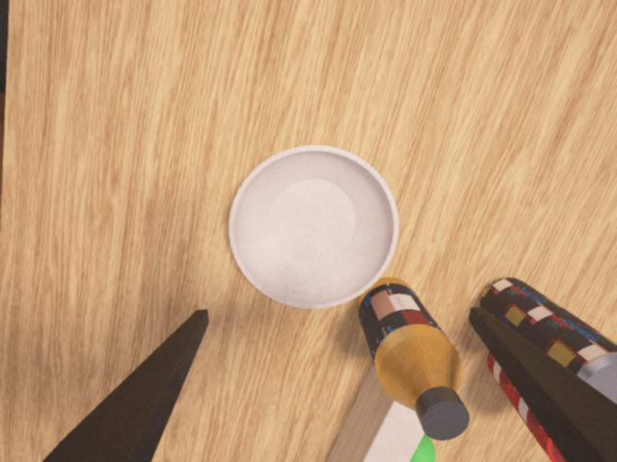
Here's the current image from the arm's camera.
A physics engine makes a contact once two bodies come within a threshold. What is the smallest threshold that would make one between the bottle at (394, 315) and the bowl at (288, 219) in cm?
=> 1.4 cm
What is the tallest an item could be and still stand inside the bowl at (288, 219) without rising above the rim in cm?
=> 3.4 cm
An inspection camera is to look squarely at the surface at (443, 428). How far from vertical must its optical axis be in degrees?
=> 0 deg
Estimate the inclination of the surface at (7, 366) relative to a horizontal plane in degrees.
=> 0 deg
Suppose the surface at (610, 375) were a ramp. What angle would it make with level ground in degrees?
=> 0 deg
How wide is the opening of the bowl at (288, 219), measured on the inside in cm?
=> 13.6 cm
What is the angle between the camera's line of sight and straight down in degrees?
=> 16 deg
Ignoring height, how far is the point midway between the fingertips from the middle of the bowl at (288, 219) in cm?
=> 1.9 cm
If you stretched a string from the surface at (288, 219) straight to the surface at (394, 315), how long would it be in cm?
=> 12.6 cm
